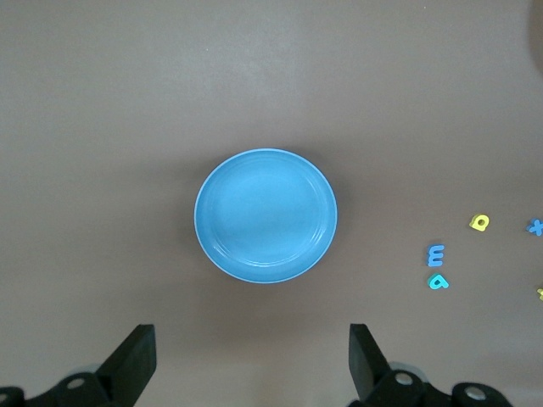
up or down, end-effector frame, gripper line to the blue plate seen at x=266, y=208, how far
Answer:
up: 34 mm
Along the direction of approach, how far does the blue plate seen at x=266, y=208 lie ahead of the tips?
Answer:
311 mm
